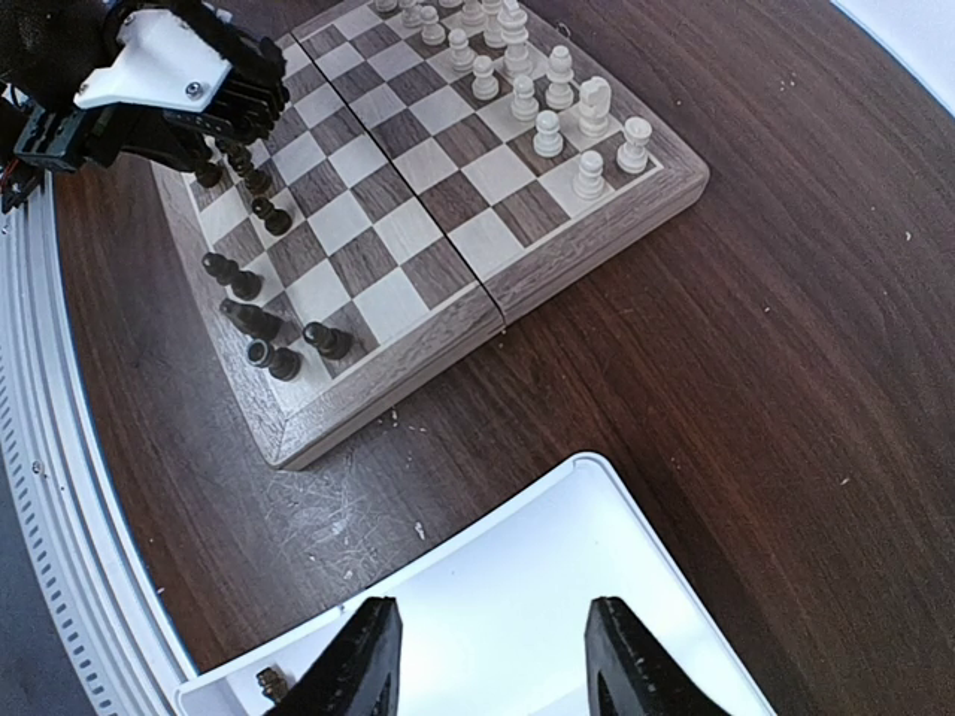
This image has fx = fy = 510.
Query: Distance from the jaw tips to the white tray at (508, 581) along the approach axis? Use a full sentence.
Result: The along-axis distance from the fingertips to the white tray at (508, 581) works out to 10.7 centimeters.
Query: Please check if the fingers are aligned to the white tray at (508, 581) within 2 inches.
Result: nope
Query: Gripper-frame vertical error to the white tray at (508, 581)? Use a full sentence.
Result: The up/down offset of the white tray at (508, 581) from the tool axis, in the gripper's frame, is 10.9 centimeters down.
